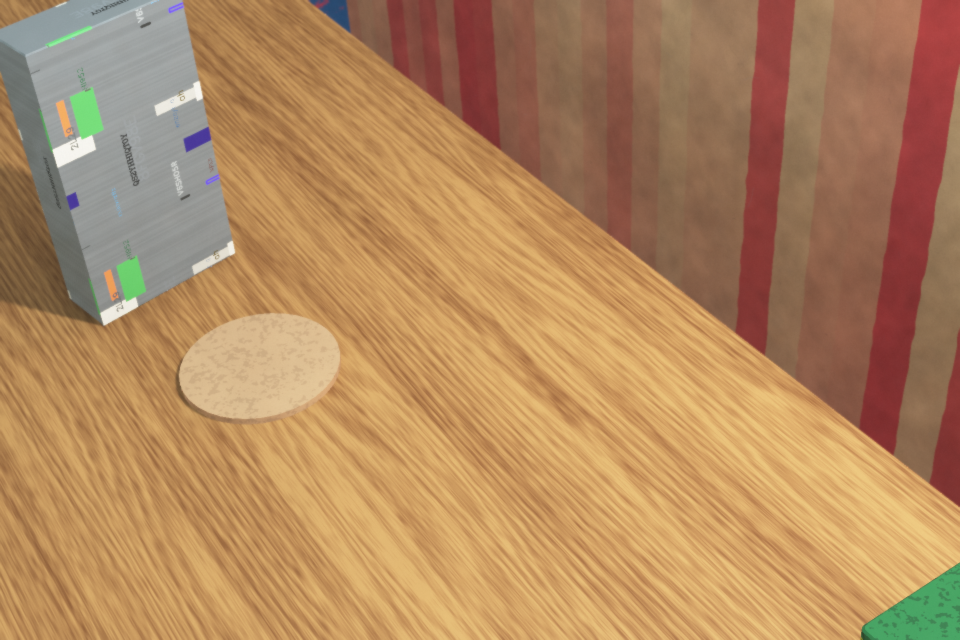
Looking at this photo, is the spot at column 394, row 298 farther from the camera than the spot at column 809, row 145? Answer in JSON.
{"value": false}

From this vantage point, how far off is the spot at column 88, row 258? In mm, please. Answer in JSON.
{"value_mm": 797}

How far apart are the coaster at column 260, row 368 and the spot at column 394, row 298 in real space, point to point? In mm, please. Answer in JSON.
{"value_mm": 94}

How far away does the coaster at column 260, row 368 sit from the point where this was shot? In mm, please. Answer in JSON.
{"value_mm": 782}

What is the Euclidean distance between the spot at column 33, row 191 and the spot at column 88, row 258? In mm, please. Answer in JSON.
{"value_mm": 172}

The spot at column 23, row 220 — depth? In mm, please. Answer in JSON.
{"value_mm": 916}

